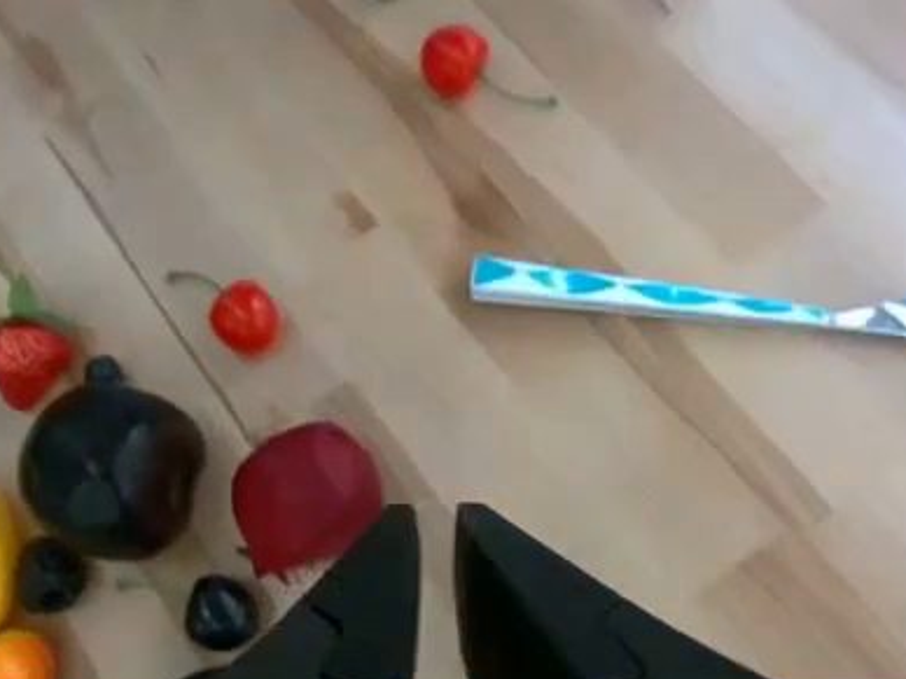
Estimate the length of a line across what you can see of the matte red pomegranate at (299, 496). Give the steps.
True size ≈ 4.5 cm
Edges: (236, 520), (377, 469)
Size in the image = √((377 − 236)² + (520 − 469)²) = 150 px
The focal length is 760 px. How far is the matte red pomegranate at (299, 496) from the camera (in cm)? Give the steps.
Distance from the camera = focal length × true size ÷ size in the image = 760 × 4.5 ÷ 150 = 22.8 cm
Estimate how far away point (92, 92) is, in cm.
31.8
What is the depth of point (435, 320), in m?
0.27
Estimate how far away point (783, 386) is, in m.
0.25
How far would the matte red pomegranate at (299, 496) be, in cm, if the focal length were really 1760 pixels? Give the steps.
Distance from the camera = focal length × true size ÷ size in the image = 1760 × 4.5 ÷ 150 = 52.8 cm
